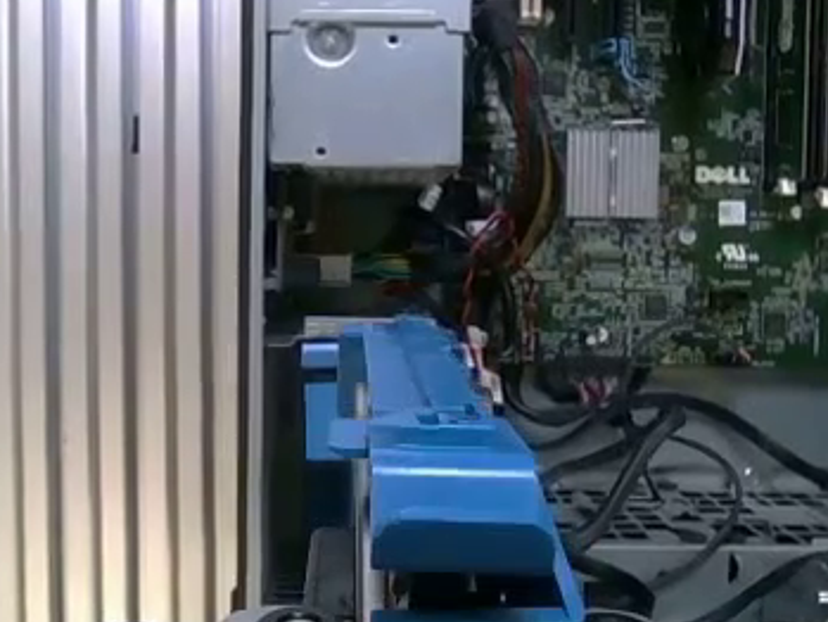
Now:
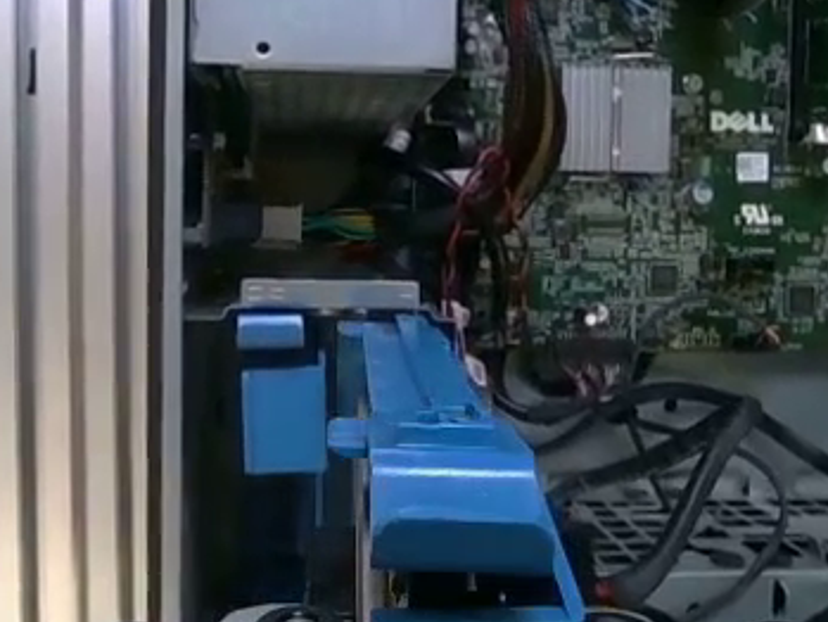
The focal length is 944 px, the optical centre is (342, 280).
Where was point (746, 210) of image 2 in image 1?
[726, 249]
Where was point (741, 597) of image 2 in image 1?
[701, 567]
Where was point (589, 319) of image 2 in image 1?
[590, 339]
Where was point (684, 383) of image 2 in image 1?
[673, 393]
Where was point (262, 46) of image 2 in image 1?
[320, 150]
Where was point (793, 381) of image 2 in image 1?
[768, 392]
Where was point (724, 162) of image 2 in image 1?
[708, 209]
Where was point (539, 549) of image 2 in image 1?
on the gripper
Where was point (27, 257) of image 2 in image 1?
[131, 286]
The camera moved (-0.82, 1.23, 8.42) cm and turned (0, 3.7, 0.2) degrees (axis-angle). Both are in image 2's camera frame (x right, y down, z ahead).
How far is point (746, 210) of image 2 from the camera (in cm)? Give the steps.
Same point in image 1: (726, 249)
Lens distortion: small
Corrected for the turn = (726, 249) rotated by (0, -3.7, -0.2) degrees = (657, 249)
Disparity in x = 657 − 746 = -89 px
Pixels from centre = 657 − 342 = 315 px
Depth = (focal length × move right − pixels from centre × move ahead) / disparity = (944 × (-0.82) − 315 × 8.42) / (-89) = (-774.08 − 2652.3) / (-89) = -3426.38 / (-89) = 38.5 cm
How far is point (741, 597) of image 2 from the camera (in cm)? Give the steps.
Same point in image 1: (701, 567)
Lens distortion: small
Corrected for the turn = (701, 567) rotated by (0, -3.7, -0.2) degrees = (634, 560)
Disparity in x = 634 − 741 = -107 px
Pixels from centre = 634 − 342 = 292 px
Depth = (focal length × move right − pixels from centre × move ahead) / disparity = (944 × (-0.82) − 292 × 8.42) / (-107) = (-774.08 − 2458.64) / (-107) = -3232.72 / (-107) = 30.2 cm
